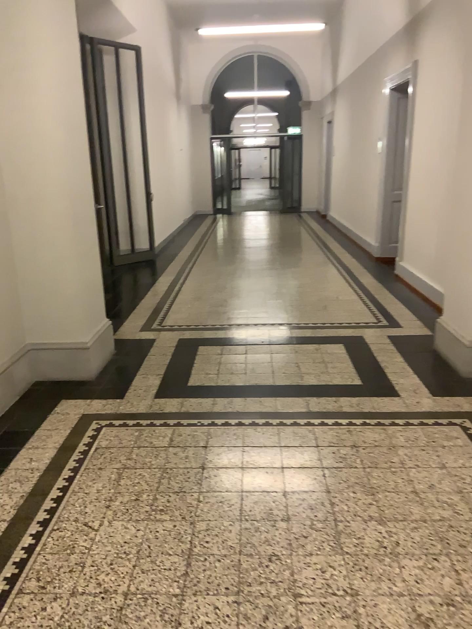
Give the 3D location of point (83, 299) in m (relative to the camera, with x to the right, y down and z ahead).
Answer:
(-1.11, -0.06, 3.86)

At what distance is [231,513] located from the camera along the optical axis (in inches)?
90.0

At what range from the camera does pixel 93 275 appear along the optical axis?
4.00 meters

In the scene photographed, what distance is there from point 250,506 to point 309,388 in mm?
1323

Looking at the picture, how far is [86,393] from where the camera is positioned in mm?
3551

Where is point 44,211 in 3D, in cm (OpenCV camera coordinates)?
(-125, -63, 344)

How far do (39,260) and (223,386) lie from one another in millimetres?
1502

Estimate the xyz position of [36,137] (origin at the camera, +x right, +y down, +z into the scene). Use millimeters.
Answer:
(-1256, -1078, 3332)

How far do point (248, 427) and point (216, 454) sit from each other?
1.12 ft

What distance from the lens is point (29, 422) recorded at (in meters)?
3.15

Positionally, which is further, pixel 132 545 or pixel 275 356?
pixel 275 356

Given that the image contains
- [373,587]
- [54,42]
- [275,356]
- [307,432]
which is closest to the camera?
[373,587]

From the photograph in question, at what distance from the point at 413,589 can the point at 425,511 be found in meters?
0.47

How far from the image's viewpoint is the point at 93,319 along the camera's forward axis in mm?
4043

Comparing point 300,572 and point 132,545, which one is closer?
point 300,572

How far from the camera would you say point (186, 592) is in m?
1.88

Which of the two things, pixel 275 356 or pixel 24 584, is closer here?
pixel 24 584

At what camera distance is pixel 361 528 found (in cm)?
218

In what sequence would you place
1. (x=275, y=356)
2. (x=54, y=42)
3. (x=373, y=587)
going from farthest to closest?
(x=275, y=356) → (x=54, y=42) → (x=373, y=587)

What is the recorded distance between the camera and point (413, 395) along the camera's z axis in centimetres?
338

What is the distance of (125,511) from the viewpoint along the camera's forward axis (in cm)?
232

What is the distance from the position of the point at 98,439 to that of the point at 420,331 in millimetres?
2964

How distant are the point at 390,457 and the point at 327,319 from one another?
2.32 meters
